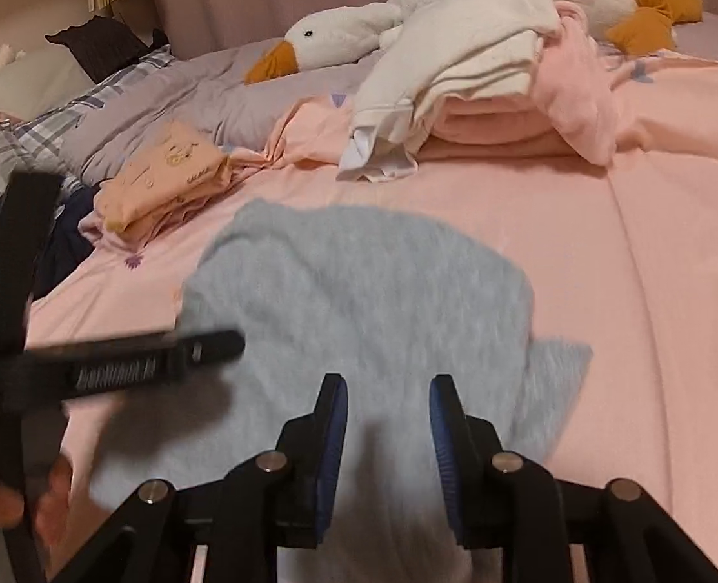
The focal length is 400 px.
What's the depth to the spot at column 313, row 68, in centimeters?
~67.0 cm
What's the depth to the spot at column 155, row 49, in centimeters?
~100.9 cm
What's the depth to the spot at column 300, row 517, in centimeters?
~6.7 cm
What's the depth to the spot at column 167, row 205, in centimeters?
~41.4 cm
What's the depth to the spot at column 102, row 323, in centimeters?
~33.4 cm
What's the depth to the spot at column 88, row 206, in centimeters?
~48.9 cm
